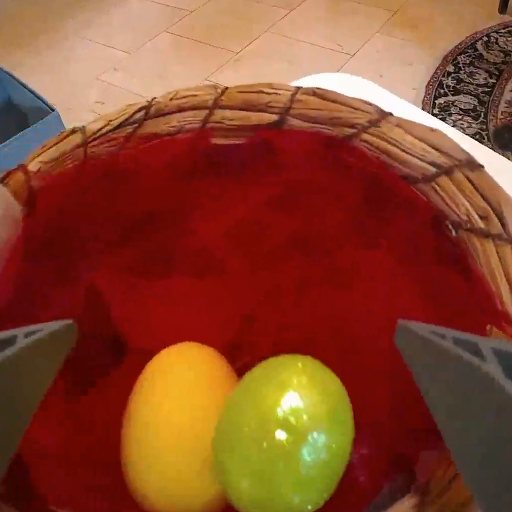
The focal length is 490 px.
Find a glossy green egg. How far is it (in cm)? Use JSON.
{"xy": [283, 438], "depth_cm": 11.1}
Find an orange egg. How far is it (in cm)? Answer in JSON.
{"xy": [177, 428], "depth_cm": 13.6}
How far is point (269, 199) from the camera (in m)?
0.208
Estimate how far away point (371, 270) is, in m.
0.179
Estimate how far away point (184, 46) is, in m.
2.027
